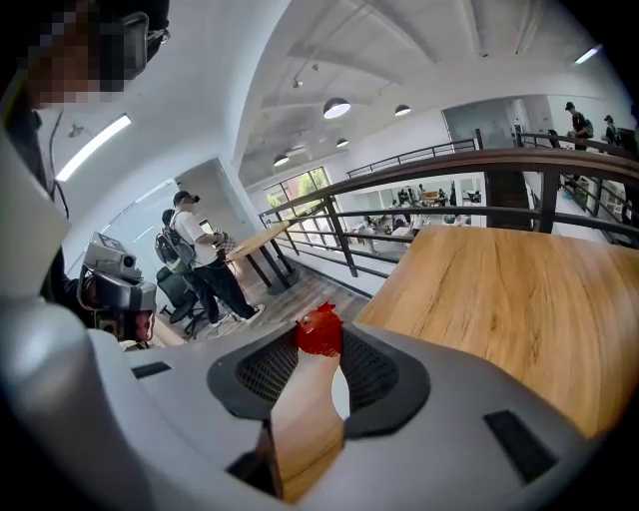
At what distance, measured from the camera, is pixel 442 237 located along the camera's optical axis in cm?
41.1

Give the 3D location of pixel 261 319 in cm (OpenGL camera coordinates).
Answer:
(-62.5, -69.9, -150.9)

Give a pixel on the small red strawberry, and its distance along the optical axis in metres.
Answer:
(319, 330), 0.095 metres

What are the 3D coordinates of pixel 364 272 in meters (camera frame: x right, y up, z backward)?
(0.420, -0.161, -1.342)

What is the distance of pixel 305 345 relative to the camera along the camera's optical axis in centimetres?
9.6

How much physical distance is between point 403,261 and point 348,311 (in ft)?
2.948

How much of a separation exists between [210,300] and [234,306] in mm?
350

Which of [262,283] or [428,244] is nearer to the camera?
[428,244]

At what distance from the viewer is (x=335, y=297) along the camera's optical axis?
1.377 metres

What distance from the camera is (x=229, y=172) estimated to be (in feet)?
6.211

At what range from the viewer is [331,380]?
0.756 ft

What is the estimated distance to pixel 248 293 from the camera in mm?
2059

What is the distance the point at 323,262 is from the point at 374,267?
26.36 inches

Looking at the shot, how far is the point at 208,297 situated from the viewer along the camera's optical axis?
4.786 ft

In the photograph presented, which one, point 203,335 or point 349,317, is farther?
point 203,335

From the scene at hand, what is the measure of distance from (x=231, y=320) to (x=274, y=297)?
25.63 inches

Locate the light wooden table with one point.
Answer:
[500,299]

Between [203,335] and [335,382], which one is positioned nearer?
[335,382]

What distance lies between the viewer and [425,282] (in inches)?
12.56
